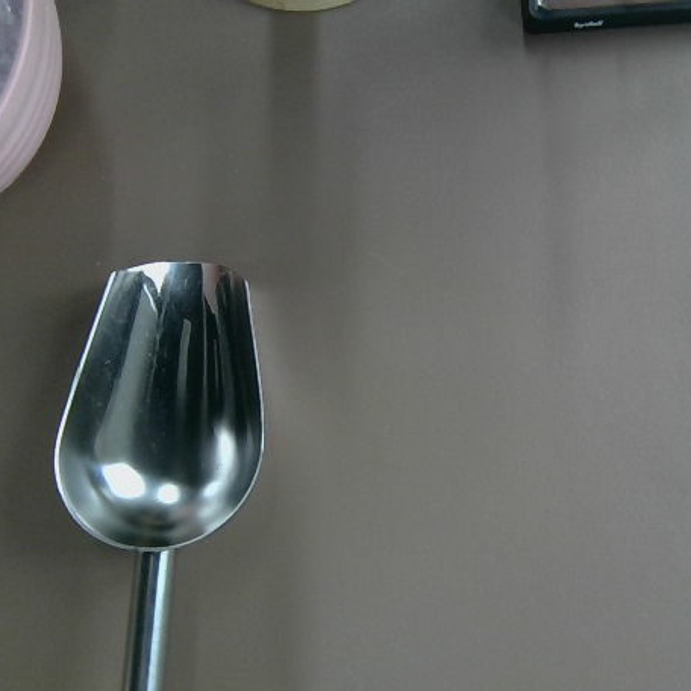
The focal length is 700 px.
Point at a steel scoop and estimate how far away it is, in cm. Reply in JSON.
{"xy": [161, 440], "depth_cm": 35.1}
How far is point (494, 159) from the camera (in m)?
0.393
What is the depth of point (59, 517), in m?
0.371
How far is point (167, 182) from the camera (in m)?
0.382
